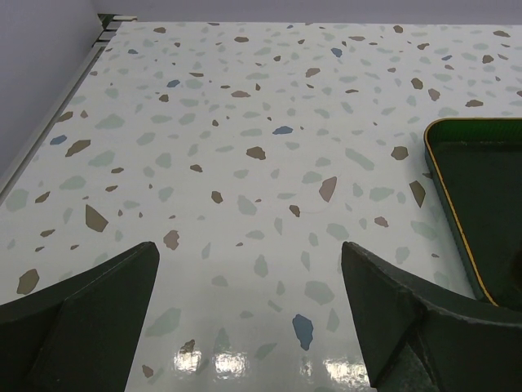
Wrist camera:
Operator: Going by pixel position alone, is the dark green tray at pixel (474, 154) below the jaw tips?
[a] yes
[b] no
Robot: [b] no
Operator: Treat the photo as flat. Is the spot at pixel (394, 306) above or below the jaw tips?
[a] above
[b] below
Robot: [b] below
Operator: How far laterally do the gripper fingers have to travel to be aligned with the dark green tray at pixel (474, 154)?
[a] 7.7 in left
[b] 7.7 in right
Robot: [b] 7.7 in right
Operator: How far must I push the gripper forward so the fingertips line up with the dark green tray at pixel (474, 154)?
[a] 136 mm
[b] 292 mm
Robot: [a] 136 mm
